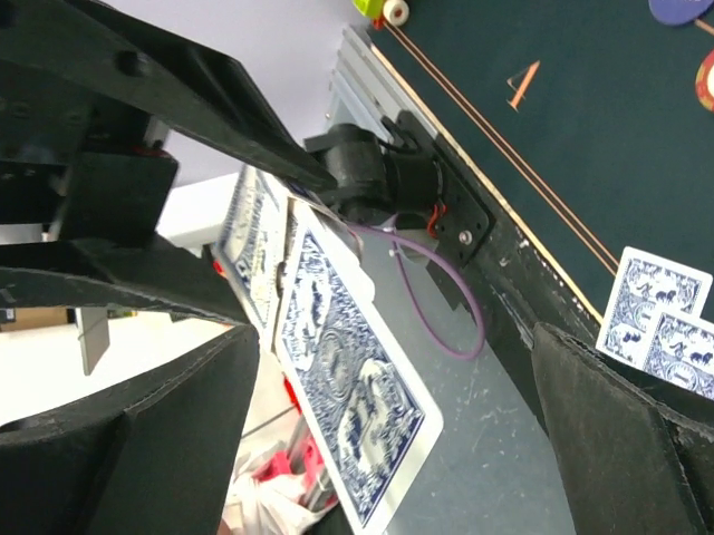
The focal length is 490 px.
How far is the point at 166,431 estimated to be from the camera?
0.09 m

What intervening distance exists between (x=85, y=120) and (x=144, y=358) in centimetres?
288.9

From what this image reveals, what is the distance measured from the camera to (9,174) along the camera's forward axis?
0.629 ft

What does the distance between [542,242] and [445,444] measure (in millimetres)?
276

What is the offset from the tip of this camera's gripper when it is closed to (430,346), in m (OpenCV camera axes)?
(0.077, 0.064, 0.417)

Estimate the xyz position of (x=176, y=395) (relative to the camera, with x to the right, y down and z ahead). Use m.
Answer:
(-0.035, 0.025, 0.096)

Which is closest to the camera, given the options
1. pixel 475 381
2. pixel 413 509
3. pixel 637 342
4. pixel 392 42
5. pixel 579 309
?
pixel 637 342

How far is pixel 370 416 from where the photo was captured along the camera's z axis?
0.419ft

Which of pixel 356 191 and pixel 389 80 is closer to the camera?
pixel 356 191

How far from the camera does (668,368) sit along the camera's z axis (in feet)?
1.04

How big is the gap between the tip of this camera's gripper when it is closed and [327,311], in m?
0.02

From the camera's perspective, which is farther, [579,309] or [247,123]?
[579,309]

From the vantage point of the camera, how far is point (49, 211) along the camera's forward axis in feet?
0.68

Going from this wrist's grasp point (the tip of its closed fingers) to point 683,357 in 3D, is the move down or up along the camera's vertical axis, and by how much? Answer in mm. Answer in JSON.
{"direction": "down", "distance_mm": 33}

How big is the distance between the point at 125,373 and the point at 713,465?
9.924ft

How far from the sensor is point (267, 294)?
7.59 inches

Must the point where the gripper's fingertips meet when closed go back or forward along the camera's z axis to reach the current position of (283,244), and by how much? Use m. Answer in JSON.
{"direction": "forward", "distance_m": 0.028}

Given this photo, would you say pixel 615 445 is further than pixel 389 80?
No

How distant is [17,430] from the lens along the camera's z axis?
68mm

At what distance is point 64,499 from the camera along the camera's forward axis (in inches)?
2.57

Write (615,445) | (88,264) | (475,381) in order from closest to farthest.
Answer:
1. (615,445)
2. (88,264)
3. (475,381)

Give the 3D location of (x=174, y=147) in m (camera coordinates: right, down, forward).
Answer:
(-0.256, -0.169, 0.706)

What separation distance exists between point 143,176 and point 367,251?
0.47 metres

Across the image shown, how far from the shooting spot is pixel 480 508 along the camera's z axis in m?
0.51

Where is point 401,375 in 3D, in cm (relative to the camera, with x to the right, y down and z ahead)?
(1.1, 2.6, 11.5)

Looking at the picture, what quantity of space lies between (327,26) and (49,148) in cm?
57.2

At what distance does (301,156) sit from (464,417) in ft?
1.35
